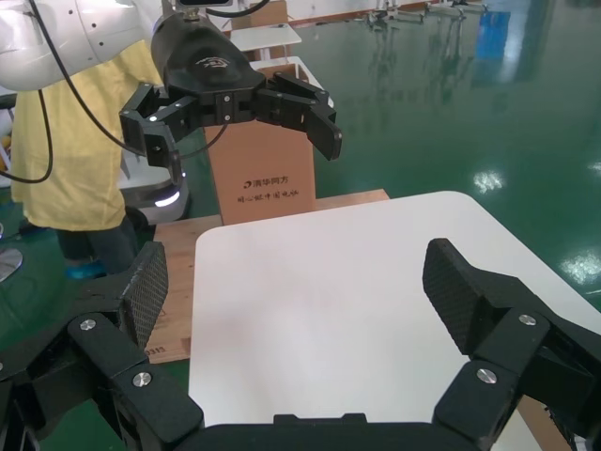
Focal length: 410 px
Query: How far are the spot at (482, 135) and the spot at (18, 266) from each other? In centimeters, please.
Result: Best guess: 293.7 cm.
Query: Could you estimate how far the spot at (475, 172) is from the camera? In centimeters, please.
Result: Somewhere near 240.5 cm.
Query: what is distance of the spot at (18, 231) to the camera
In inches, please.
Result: The spot at (18, 231) sits about 97.1 in away.
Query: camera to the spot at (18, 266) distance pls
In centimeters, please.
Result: It's about 217.8 cm away.
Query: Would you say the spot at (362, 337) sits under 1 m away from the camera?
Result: Yes.
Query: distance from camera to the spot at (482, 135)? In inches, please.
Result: Depth: 108.4 in.
